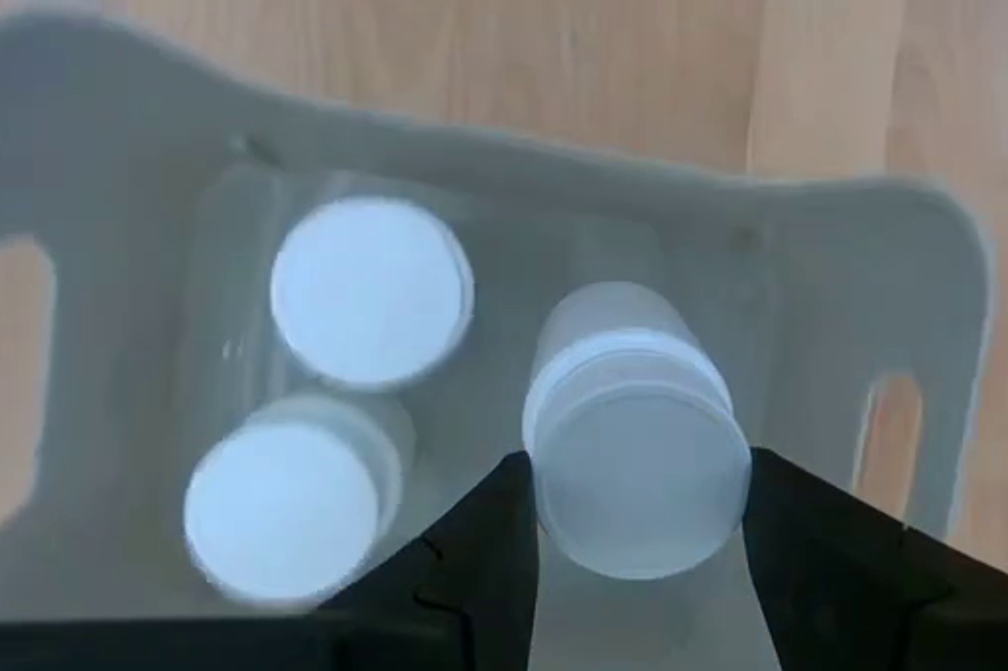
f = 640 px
Operator: How far off is the white cap @ (x=369, y=272) from whoever took this picture (cm)? A rough figure will do. Tell me briefly.
Robot: The estimated depth of the white cap @ (x=369, y=272) from the camera is 12cm.
Operator: Does the white cap @ (x=369, y=272) fit in 2cm of space side to side?
Robot: No.
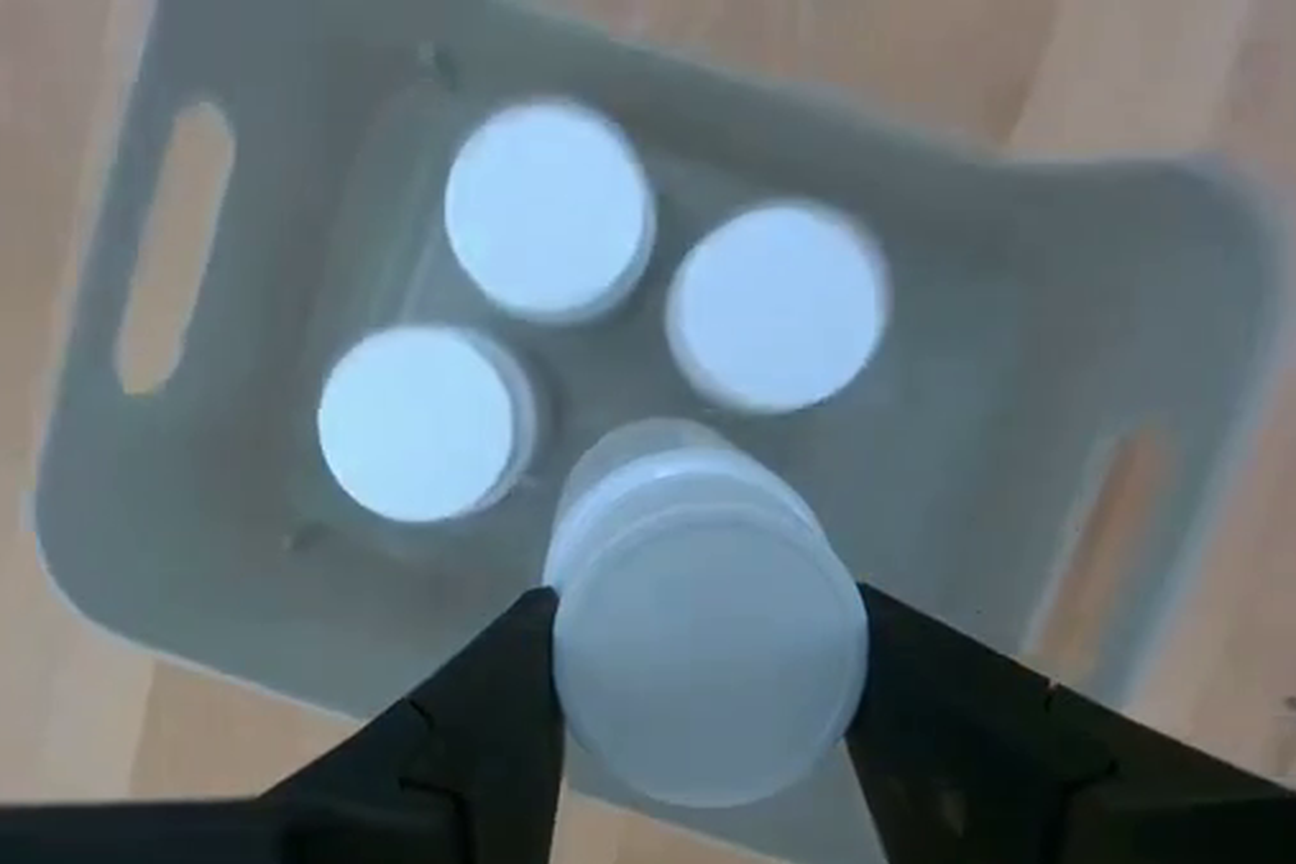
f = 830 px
Operator: How far off is the white cap @ (x=775, y=308) from whoever took this picture (cm)? A rough figure will do. Tell me briefly.
Robot: The estimated depth of the white cap @ (x=775, y=308) from the camera is 15cm.
